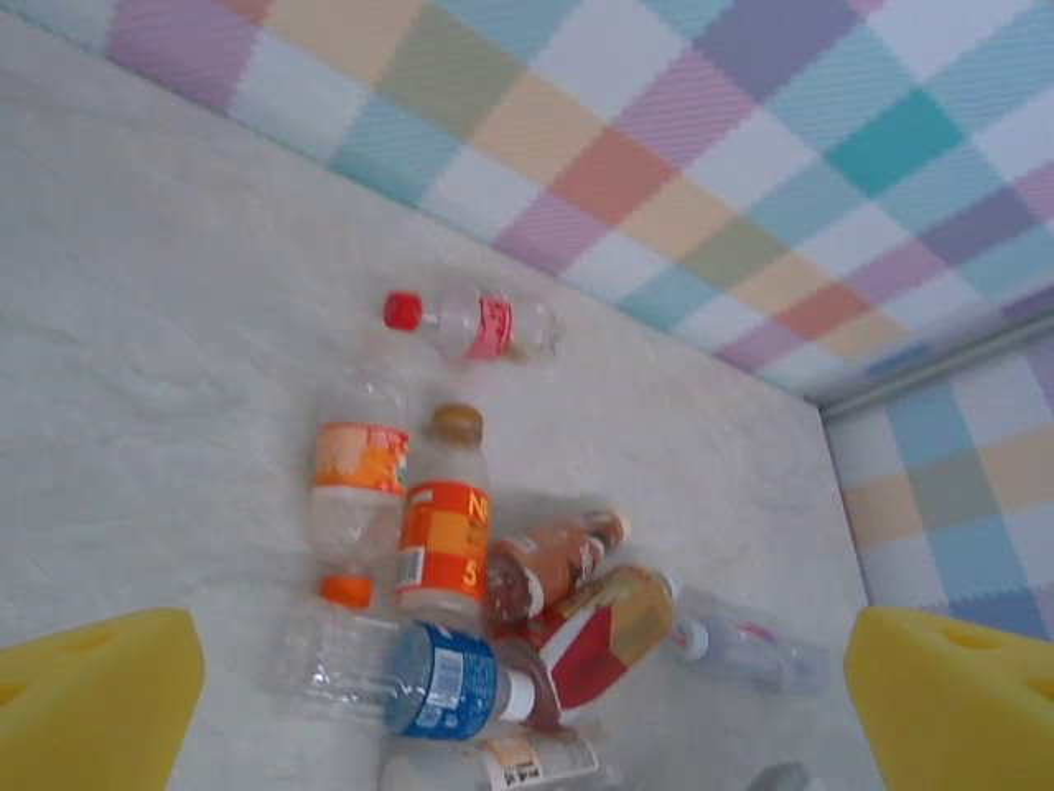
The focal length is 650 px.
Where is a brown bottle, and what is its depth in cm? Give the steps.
Pixel: (539, 567)
Endpoints: (540, 526), (566, 595)
Span in the image = √((566 - 540)² + (595 - 526)²) = 74 px
Real span ≈ 5.2 cm
Distance from the camera = focal length · real span / span in the image = 650 · 5.2 / 74 = 45.7 cm
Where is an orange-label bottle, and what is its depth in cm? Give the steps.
Pixel: (448, 511)
Endpoints: (439, 588), (450, 482)
Span in the image = √((450 - 439)² + (588 - 482)²) = 107 px
Real span ≈ 7.1 cm
Distance from the camera = focal length · real span / span in the image = 650 · 7.1 / 107 = 43.1 cm
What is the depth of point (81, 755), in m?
0.07
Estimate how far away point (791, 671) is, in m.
0.58
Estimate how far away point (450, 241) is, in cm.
61.1
